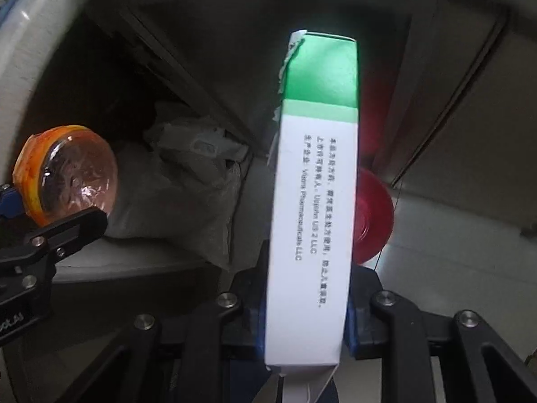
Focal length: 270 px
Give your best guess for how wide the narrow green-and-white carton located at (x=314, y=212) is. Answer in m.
0.024 m

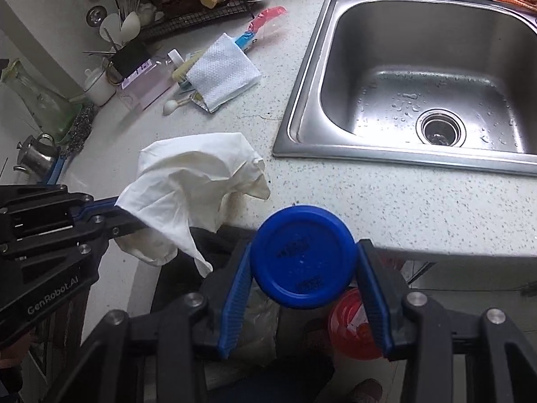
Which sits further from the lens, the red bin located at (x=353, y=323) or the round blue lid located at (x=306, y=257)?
The red bin

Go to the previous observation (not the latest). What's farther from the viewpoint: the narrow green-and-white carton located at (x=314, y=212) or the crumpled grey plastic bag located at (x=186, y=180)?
The crumpled grey plastic bag

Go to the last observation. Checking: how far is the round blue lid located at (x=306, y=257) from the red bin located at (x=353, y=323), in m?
0.802 m

